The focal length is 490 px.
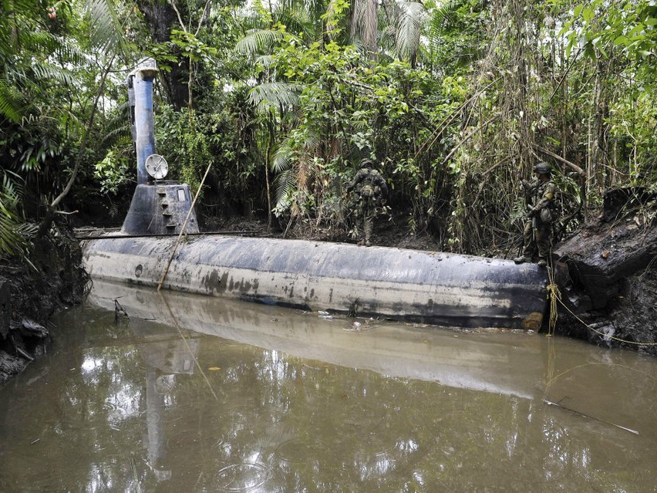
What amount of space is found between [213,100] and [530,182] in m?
10.9

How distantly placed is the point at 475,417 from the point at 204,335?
154 inches

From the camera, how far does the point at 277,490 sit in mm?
3102

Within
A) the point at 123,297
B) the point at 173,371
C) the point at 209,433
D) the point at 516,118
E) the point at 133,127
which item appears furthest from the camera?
the point at 133,127

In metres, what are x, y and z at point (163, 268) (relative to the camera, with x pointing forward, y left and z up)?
(10.16, 3.35, -0.46)

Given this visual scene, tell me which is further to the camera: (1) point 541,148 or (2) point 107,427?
(1) point 541,148

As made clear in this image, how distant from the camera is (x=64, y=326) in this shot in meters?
7.12

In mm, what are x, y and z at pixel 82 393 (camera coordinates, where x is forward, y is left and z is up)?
(4729, 2320, -1385)

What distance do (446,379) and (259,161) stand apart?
10.9 metres

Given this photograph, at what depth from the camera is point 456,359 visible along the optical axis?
5.66 meters

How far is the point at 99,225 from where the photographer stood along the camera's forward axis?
1700 cm

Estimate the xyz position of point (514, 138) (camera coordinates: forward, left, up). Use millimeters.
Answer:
(7631, -2912, 1688)

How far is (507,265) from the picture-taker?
6.94 meters

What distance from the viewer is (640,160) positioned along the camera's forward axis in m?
6.94

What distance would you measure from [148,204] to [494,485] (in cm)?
1008

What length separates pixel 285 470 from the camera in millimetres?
3314

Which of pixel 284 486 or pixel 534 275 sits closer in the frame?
pixel 284 486

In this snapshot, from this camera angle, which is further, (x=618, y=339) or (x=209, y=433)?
(x=618, y=339)

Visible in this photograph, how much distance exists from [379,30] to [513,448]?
12567mm

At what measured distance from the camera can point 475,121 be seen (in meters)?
8.54

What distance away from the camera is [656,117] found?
6.44 meters

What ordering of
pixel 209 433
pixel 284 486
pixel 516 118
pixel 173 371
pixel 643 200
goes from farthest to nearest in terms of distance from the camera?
pixel 516 118 → pixel 643 200 → pixel 173 371 → pixel 209 433 → pixel 284 486

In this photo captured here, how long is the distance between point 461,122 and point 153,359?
6477 mm
